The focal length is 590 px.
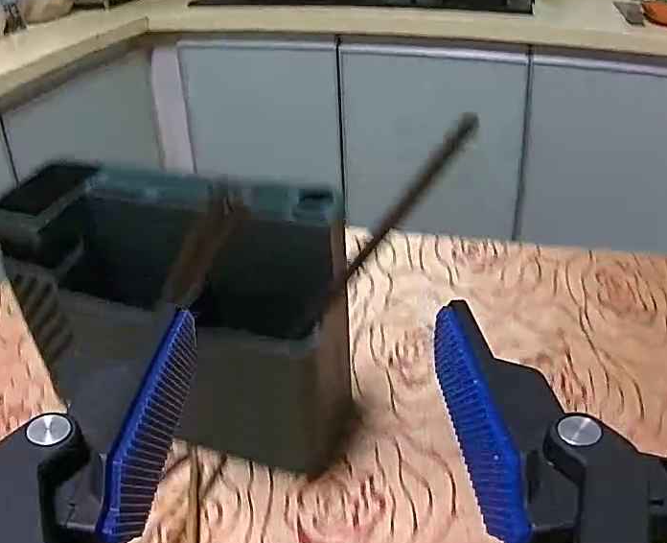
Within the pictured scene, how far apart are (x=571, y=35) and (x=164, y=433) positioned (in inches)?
40.14

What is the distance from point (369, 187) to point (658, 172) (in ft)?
1.938

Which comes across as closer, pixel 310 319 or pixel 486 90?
pixel 310 319

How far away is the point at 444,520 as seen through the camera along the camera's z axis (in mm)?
319

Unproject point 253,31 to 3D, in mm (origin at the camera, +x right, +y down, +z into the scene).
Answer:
(-160, -475, 1100)

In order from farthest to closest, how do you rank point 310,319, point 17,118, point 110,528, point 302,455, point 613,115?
point 613,115 > point 17,118 > point 302,455 > point 310,319 > point 110,528

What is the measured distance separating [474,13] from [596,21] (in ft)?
0.783

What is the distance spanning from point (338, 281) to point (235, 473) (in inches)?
5.82

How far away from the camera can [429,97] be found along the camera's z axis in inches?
41.74

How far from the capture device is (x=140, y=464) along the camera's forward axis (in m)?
0.085

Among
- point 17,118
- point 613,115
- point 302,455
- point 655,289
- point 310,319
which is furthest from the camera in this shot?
point 613,115

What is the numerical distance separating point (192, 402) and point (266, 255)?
0.339ft

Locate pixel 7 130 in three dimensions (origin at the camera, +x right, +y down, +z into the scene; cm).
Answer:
(-55.1, -21.9, 86.6)

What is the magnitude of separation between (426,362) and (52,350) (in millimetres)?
264

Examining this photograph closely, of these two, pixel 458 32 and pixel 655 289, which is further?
pixel 458 32

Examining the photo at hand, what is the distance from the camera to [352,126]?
3.764ft

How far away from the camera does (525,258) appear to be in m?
0.527

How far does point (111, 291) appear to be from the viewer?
1.183ft

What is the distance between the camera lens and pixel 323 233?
291mm

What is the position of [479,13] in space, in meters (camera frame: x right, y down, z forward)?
(0.271, -0.459, 0.976)

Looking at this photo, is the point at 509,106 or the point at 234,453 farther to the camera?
the point at 509,106

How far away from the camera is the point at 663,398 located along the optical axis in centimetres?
37.3

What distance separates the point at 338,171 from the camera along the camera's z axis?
121.7 centimetres
